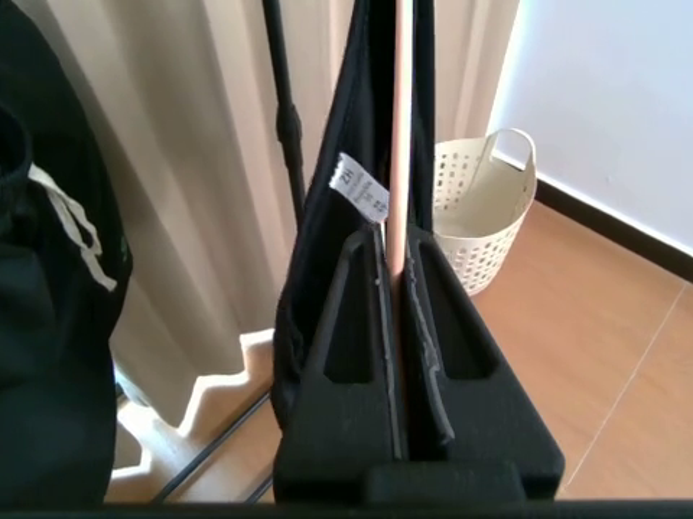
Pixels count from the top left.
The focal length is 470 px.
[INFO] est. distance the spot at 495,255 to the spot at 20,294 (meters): 1.1
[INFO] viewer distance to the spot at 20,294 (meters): 0.4
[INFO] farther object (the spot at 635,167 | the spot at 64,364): spot at 635,167
